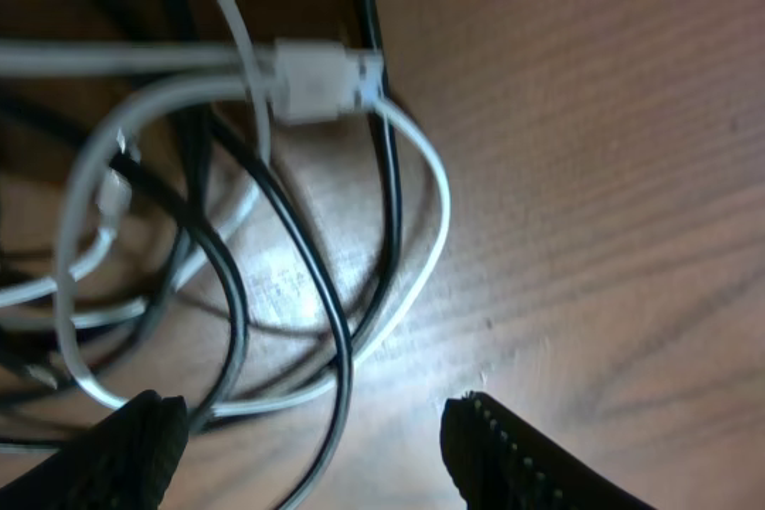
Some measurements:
[request] How far is it, along the gripper's heading, from the fingertips to the white plug at (327,87)?
Options: 0.04 m | 0.06 m
[reply] 0.04 m
[request] Before approaching the white plug at (327,87), how far must I move horizontally and vertically to be lined up?
Options: 0.00 m to the right and 0.06 m down | 0.00 m to the right and 0.06 m up
[reply] 0.00 m to the right and 0.06 m up
